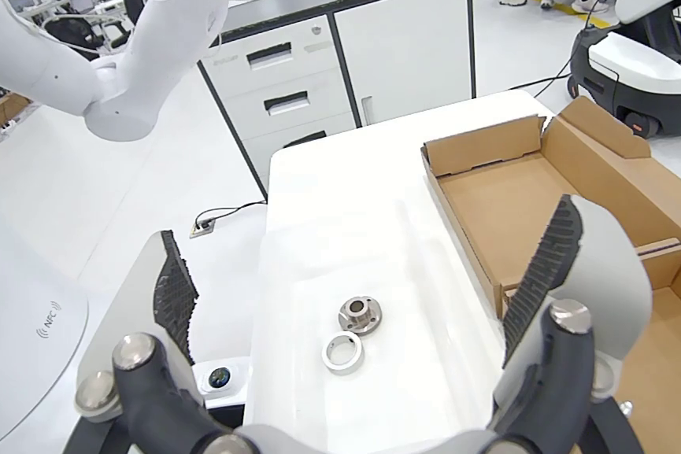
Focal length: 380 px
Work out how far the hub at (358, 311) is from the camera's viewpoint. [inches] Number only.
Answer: 19
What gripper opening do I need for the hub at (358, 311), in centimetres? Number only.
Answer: 5
